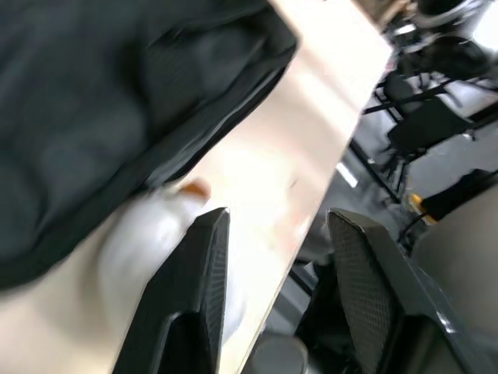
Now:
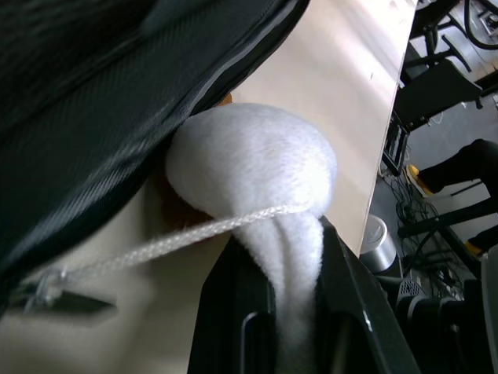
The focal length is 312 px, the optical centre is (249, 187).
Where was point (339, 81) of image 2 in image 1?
[301, 120]
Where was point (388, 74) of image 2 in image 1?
[346, 114]
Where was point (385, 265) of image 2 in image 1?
hidden
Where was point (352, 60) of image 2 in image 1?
[314, 106]
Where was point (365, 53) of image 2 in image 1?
[327, 100]
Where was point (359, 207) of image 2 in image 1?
[304, 198]
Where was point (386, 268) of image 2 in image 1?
hidden
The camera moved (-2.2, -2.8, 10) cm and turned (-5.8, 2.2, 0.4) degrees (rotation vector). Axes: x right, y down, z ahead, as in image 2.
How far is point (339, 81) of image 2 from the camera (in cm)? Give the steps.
Same point in image 1: (301, 120)
Lens distortion: small
With the camera's turn undone = (301, 120) rotated by (5.8, -2.2, -0.4) degrees = (289, 86)
Shift in x = 289 − 339 = -50 px
Pixels from centre = 289 − 249 = 40 px
Depth = (focal length × move right − pixels from centre × move ahead) / shift = (312 × (-2.2) − 40 × 10) / (-50) = (-686.4 − 400) / (-50) = -1086.4 / (-50) = 21.7 cm
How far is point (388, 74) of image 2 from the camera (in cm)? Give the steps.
Same point in image 1: (346, 114)
Lens distortion: small
With the camera's turn undone = (346, 114) rotated by (5.8, -2.2, -0.4) degrees = (335, 80)
Shift in x = 335 − 388 = -53 px
Pixels from centre = 335 − 249 = 86 px
Depth = (focal length × move right − pixels from centre × move ahead) / shift = (312 × (-2.2) − 86 × 10) / (-53) = (-686.4 − 860) / (-53) = -1546.4 / (-53) = 29.2 cm
